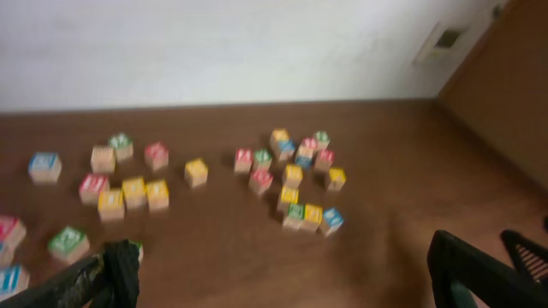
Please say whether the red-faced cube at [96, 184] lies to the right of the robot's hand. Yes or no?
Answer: no
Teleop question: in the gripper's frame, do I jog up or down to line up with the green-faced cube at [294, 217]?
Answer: Move down.
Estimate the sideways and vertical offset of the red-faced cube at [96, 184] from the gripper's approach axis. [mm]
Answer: Move 271 mm to the left and 154 mm down.
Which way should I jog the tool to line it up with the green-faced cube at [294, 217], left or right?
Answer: I'm going with right.
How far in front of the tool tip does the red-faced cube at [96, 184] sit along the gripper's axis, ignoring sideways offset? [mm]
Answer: 286 mm in the pointing direction.
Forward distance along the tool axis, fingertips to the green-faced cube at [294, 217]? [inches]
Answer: It's 12.0 in.
